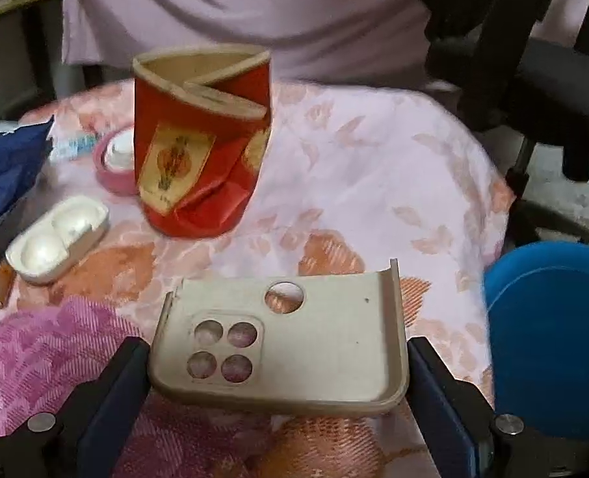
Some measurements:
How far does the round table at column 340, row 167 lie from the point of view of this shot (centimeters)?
Roughly 21.5 cm.
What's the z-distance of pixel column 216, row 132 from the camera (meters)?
0.177 m or so.
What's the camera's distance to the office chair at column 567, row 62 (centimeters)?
48.4 cm from the camera.
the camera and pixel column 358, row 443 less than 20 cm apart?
Yes
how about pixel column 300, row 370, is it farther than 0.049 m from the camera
Yes
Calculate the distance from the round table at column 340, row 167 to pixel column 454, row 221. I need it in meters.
Looks like 0.068 m.
